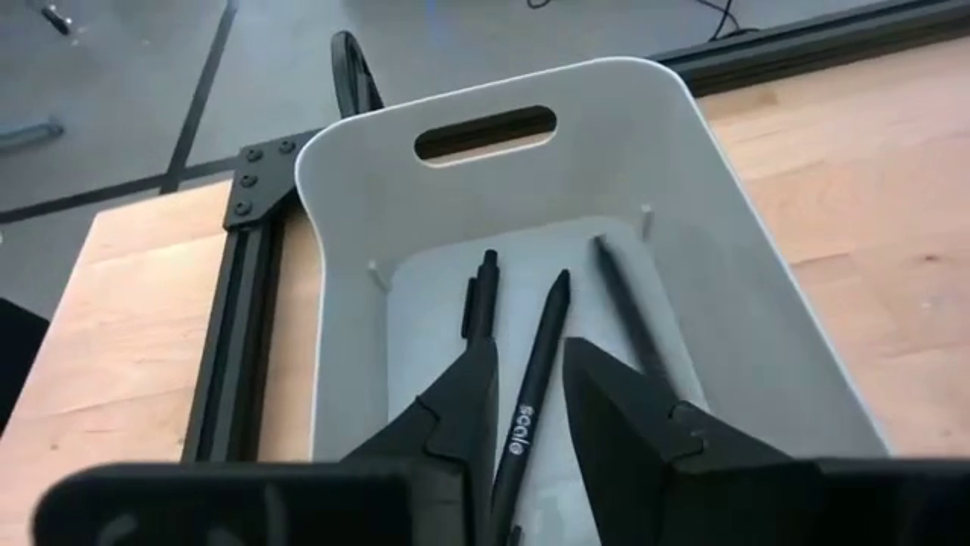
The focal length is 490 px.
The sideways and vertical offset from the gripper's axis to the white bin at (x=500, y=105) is 0.2in to the left and 2.1in up.
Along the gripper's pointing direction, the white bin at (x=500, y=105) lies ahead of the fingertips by 4.0in.
